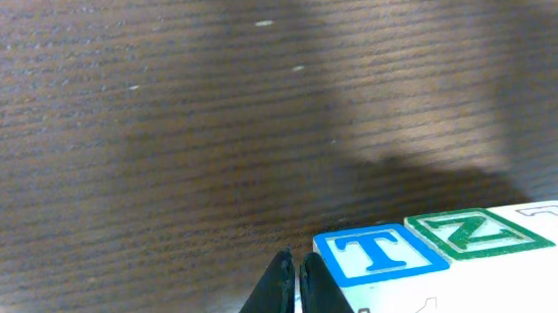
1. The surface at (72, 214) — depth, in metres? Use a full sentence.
The distance between the lens and the surface at (72, 214) is 0.100 metres.
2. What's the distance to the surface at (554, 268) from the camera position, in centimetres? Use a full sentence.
Looking through the camera, the surface at (554, 268) is about 8.1 centimetres away.
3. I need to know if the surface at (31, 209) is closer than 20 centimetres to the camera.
yep
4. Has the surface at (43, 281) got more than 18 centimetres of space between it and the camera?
nope
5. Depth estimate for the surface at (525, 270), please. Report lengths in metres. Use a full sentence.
The distance from the camera to the surface at (525, 270) is 0.080 metres.
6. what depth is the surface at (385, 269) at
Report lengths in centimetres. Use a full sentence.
The depth of the surface at (385, 269) is 8.1 centimetres.
